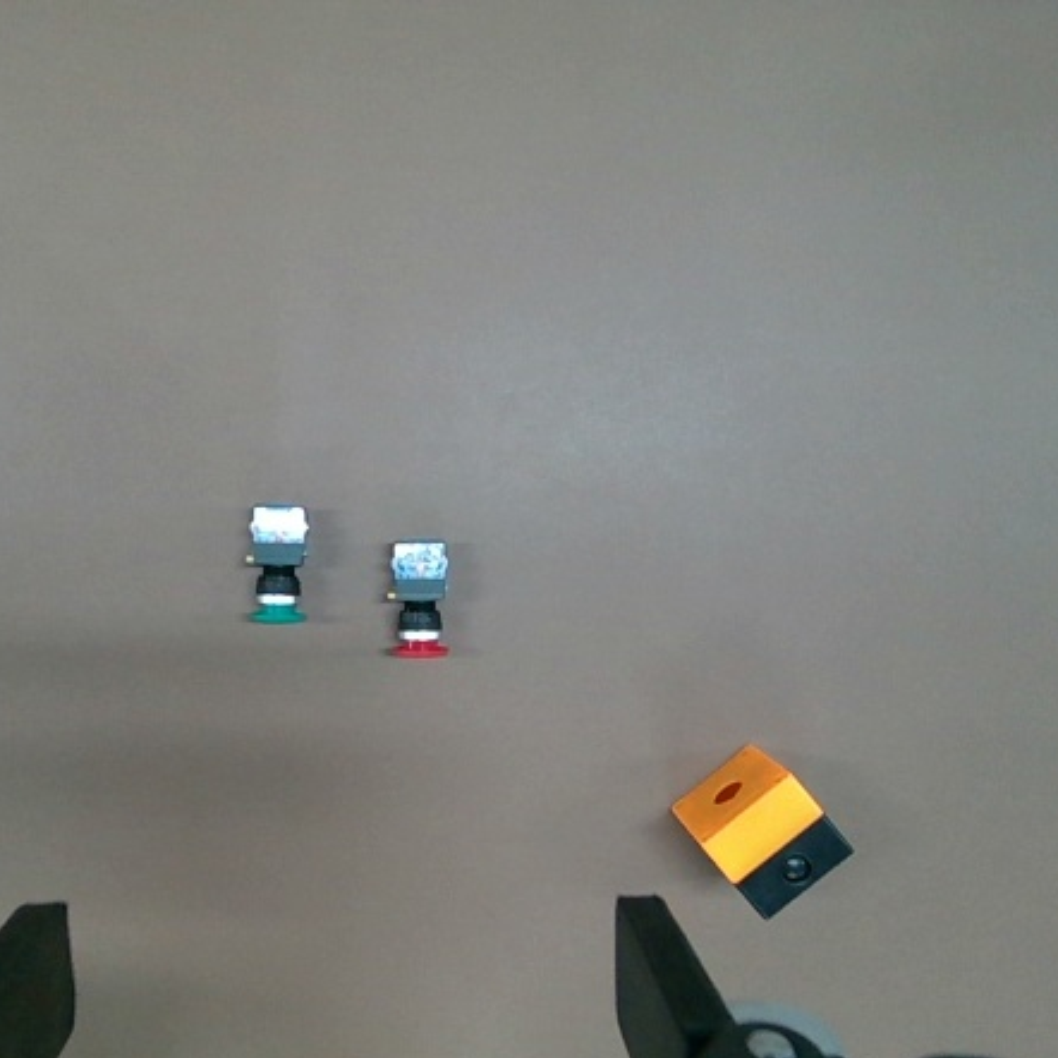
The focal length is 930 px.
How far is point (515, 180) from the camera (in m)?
0.61
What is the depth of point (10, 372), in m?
0.63
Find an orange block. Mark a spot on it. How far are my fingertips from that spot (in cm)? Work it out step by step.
Where the fingertips would meet: pixel (344, 915), depth ≈ 16.4 cm
Orange block: pixel (748, 807), depth ≈ 56.9 cm
Ahead = object depth − fingertip depth = 56.9 − 16.4 = 40.5 cm
Right of the fingertips ≈ 22.2 cm
Down from the fingertips ≈ 8.2 cm
Straight-line distance = √(ahead² + right² + down²) = √(40.5² + 22.2² + 8.2²) = 46.9 cm
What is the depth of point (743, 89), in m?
0.60
